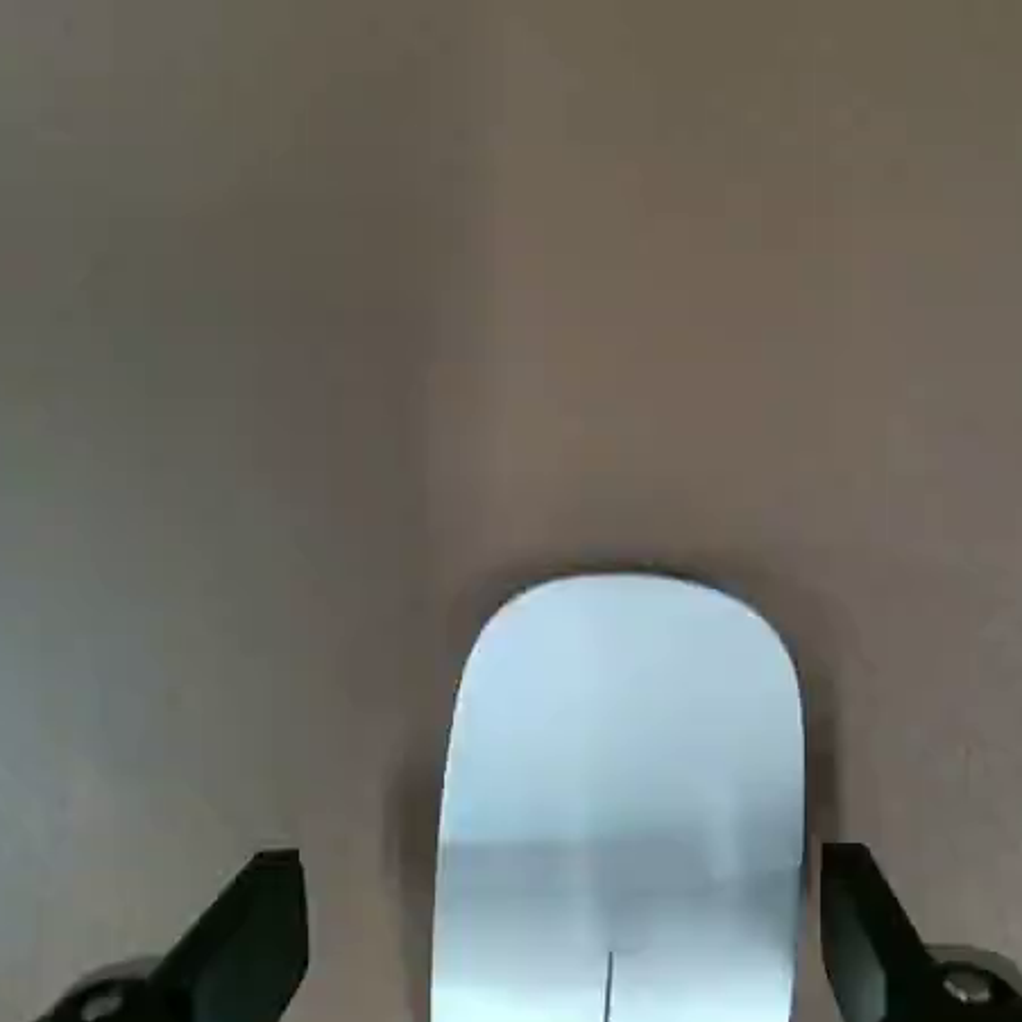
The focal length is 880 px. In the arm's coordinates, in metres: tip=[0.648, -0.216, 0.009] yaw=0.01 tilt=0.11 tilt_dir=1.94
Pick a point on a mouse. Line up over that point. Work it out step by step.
Mouse: pixel (619, 855)
Spot straight below the gripper: (571, 854)
Gap right in the image ≈ 0.010 m
Gap up in the image ≈ 0.007 m
Image right, in the arm's axes = (cos(yaw), sin(yaw)) = (cos(0.01), sin(0.01)) = (1.000, 0.010)
Image up, in the arm's axes = (-sin(yaw), cos(yaw)) = (-0.010, 1.000)
Move = gap right × image right + gap up × image up = 0.010 × (1.000, 0.010) + 0.007 × (-0.010, 1.000) = (0.010, 0.007) m
Target = tip + move = (0.648, -0.216) + (0.010, 0.007) = (0.658, -0.209) m
Distance to move = √(0.010² + 0.007²) = 0.012 m
Lined up before the move (within 0.02 m)? 0.012 < 0.02, so yes
